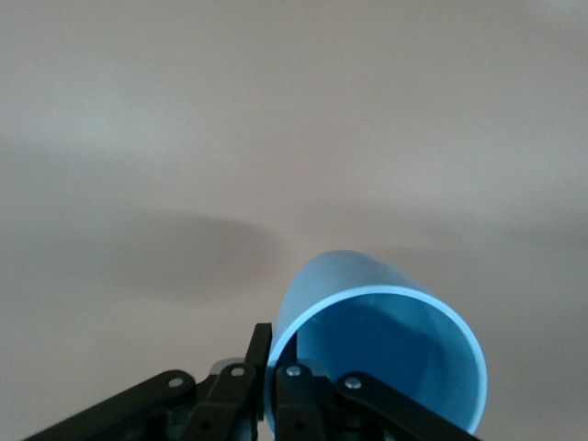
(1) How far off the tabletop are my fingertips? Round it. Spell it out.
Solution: sixteen centimetres
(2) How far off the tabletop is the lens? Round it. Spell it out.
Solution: thirty-two centimetres
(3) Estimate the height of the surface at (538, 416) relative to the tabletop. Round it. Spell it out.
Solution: zero centimetres
